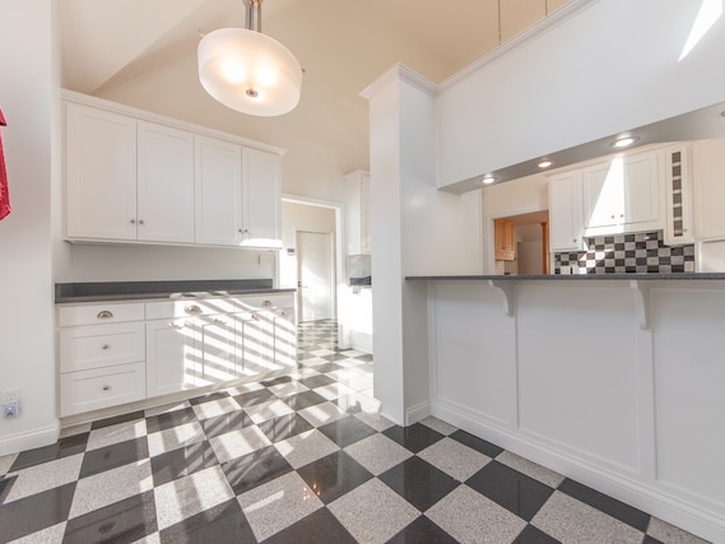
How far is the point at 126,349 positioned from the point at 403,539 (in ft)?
7.09

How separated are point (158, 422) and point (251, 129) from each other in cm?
302

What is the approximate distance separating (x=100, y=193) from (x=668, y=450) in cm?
366

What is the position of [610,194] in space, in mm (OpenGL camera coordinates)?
(2469, 776, -2979)

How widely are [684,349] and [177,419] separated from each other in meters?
2.80

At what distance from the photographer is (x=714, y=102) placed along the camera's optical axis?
3.59ft

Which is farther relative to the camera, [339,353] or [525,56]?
[339,353]

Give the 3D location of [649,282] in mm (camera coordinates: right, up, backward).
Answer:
(1182, -42, -1241)

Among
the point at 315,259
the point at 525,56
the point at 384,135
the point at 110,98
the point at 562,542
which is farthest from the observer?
the point at 315,259

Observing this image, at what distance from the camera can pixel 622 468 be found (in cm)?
131

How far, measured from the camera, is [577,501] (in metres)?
1.30

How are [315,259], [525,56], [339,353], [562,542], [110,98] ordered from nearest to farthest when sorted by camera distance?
[562,542]
[525,56]
[110,98]
[339,353]
[315,259]

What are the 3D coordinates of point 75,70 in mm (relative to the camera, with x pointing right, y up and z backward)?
(-2298, 1609, -2228)

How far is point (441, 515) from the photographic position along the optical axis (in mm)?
1205

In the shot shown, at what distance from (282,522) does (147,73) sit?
3.65m

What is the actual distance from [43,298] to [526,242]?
702 centimetres

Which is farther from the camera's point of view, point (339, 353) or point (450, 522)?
point (339, 353)

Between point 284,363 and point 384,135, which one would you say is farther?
point 284,363

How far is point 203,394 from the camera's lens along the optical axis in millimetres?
2438

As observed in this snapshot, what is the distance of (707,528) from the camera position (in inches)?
43.8

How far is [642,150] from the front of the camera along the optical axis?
9.11 ft

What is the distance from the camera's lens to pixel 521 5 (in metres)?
2.88

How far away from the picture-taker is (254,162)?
294 cm
